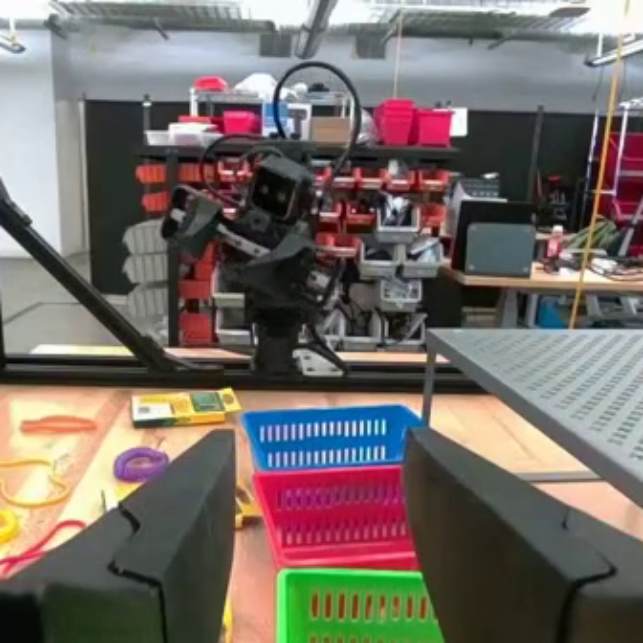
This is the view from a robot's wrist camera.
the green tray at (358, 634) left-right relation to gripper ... right
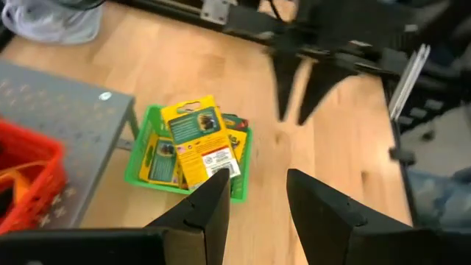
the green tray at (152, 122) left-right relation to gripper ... left
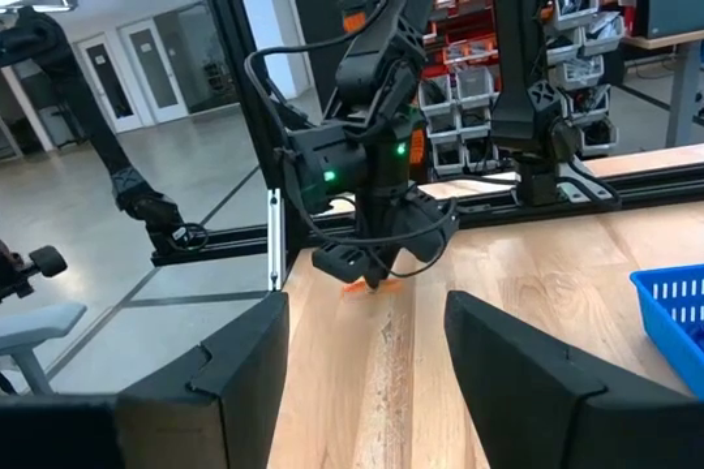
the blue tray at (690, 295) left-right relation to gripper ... right
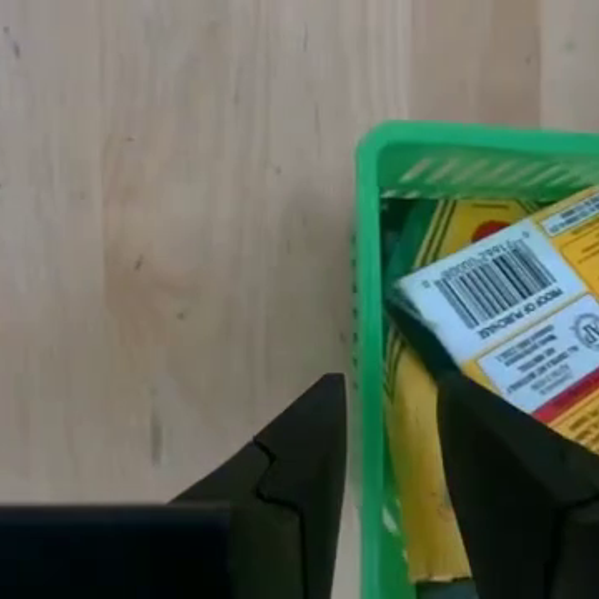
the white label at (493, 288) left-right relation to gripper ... right
